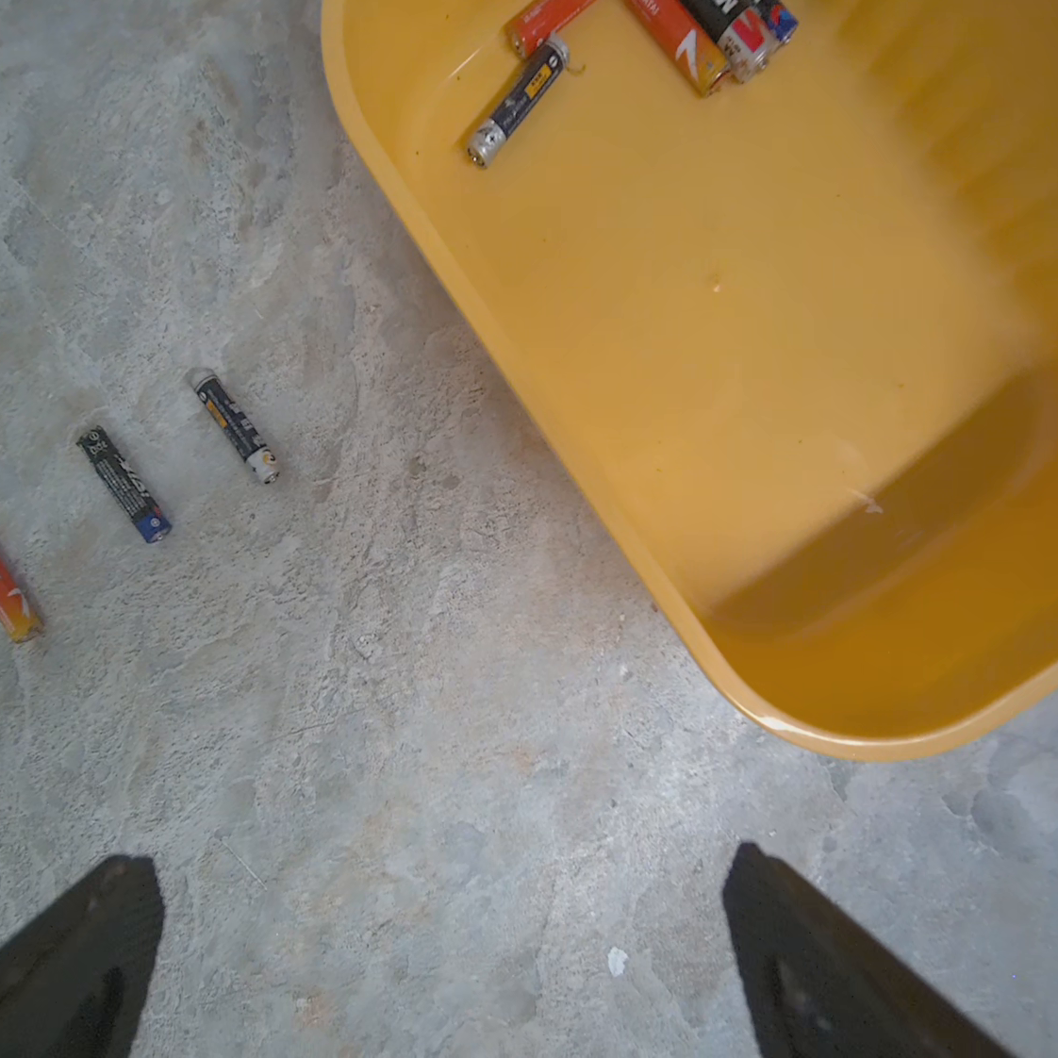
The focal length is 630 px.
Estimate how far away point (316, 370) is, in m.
0.22
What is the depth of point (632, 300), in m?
0.21
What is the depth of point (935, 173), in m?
0.20
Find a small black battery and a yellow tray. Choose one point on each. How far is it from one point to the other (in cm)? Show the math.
Small black battery: pixel (115, 471), depth ≈ 22.1 cm
Yellow tray: pixel (914, 321), depth ≈ 20.5 cm
Gap in the image plane ≈ 27.1 cm
Depth gap = 22.1 − 20.5 = 1.6 cm
Distance = √(gap in the image plane² + depth gap²) = √(27.1² + 1.6²) = 27.1 cm
